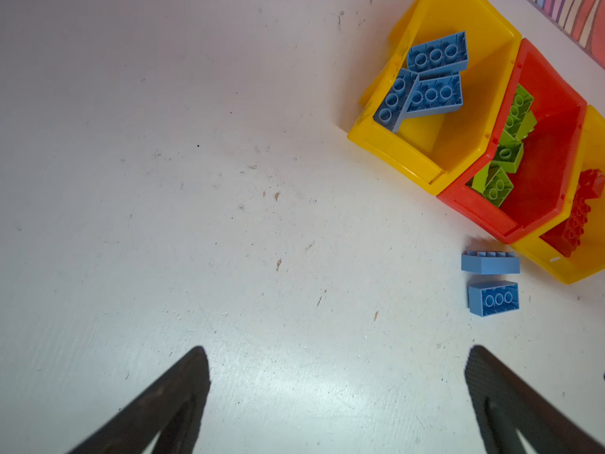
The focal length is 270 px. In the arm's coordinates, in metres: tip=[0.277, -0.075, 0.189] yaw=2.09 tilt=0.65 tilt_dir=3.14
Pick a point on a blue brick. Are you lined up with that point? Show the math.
Blue brick: pixel (437, 95)
Going straight down, the gripper lands at: (270, 283)
Error right in the image ~ 0.175 m
Error up in the image ~ 0.189 m
Image right, in the arm's axes = (cos(yaw), sin(yaw)) = (cos(2.09), sin(2.09)) = (-0.496, 0.868)
Image up, in the arm's axes = (-sin(yaw), cos(yaw)) = (-0.868, -0.496)
Move = error right * image right + error up * image up = 0.175 * (-0.496, 0.868) + 0.189 * (-0.868, -0.496) = (-0.251, 0.058) m
New position = tip + move = (0.277, -0.075) + (-0.251, 0.058) = (0.026, -0.017) m
Distance to move = sqrt((-0.251)**2 + 0.058**2) = 0.258 m
Lined up (within 0.02 m)? 0.258 >= 0.02, so no
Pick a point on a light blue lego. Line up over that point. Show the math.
Light blue lego: pixel (492, 297)
Going straight down, the gripper lands at: (270, 283)
Error right in the image ~ 0.265 m
Error up in the image ~ -0.030 m
Image right, in the arm's axes = (cos(yaw), sin(yaw)) = (cos(2.09), sin(2.09)) = (-0.496, 0.868)
Image up, in the arm's axes = (-sin(yaw), cos(yaw)) = (-0.868, -0.496)
Move = error right * image right + error up * image up = 0.265 * (-0.496, 0.868) + (-0.030) * (-0.868, -0.496) = (-0.105, 0.245) m
New position = tip + move = (0.277, -0.075) + (-0.105, 0.245) = (0.172, 0.170) m
Distance to move = sqrt((-0.105)**2 + 0.245**2) = 0.267 m
Lined up before the move (within 0.02 m)? 0.267 >= 0.02, so no
